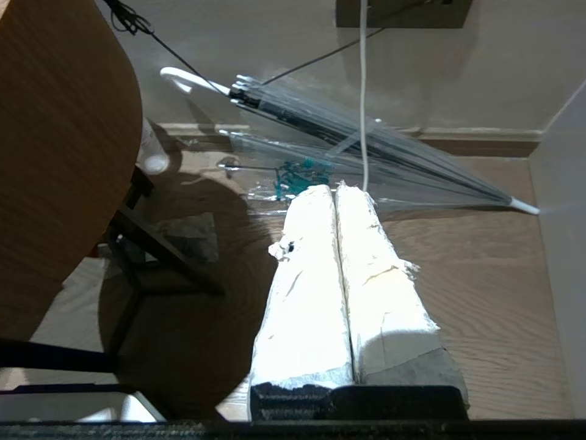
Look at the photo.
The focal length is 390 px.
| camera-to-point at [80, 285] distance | 785 mm |
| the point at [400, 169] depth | 715 mm |
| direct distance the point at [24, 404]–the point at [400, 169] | 647 mm |
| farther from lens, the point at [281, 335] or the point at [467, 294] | The point at [467, 294] |
